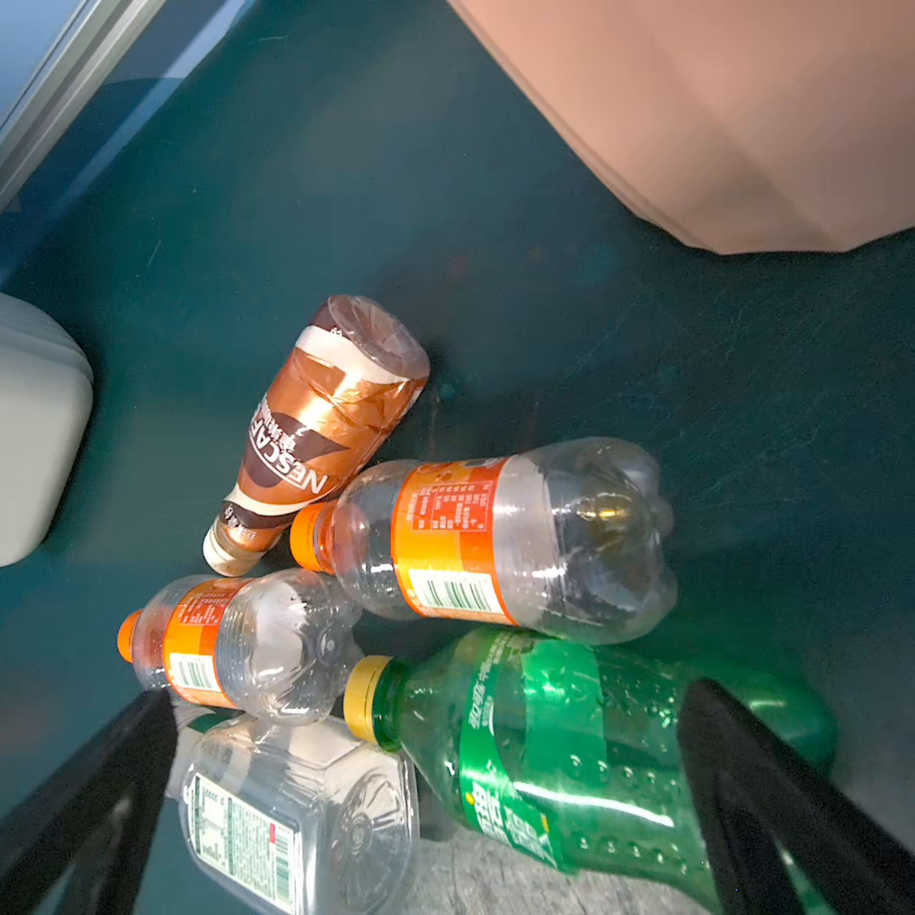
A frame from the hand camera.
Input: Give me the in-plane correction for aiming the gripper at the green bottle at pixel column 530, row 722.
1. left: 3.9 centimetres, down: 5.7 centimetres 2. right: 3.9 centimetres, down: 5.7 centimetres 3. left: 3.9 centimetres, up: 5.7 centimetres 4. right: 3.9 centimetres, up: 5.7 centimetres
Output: 2
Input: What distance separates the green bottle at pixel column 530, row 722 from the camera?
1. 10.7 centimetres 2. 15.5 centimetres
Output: 2
